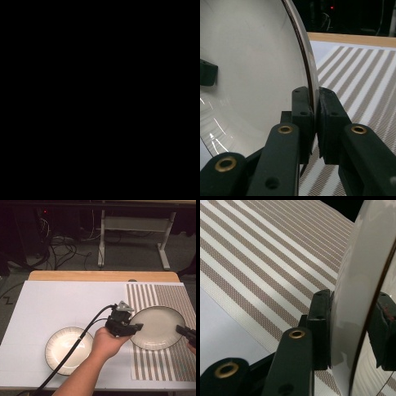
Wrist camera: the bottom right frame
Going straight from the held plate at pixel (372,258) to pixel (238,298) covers 20.2 cm.
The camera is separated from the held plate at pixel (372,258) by 5.7 cm.
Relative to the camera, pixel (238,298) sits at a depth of 23.5 cm.
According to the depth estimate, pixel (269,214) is 33.9 cm from the camera.
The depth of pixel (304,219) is 34.8 cm.
